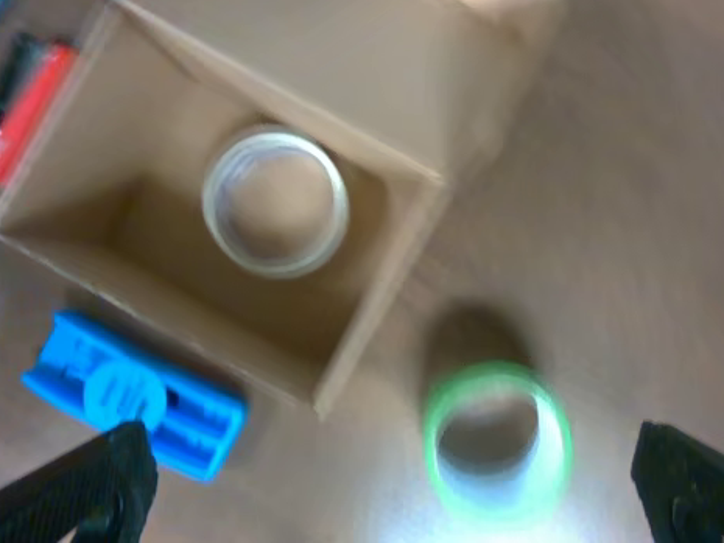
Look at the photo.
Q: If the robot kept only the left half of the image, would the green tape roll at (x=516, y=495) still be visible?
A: no
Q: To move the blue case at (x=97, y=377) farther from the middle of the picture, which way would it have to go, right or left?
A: left
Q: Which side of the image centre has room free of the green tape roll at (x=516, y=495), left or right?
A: left
